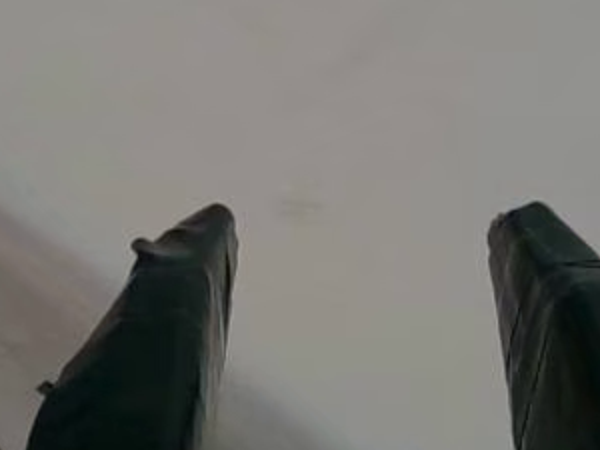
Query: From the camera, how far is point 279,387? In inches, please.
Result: 15.3
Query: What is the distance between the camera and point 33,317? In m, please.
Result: 0.480
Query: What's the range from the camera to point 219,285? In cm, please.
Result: 8.9
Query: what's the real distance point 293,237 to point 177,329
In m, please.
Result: 0.365
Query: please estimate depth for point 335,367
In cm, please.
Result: 39.7
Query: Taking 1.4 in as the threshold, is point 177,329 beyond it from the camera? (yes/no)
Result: yes
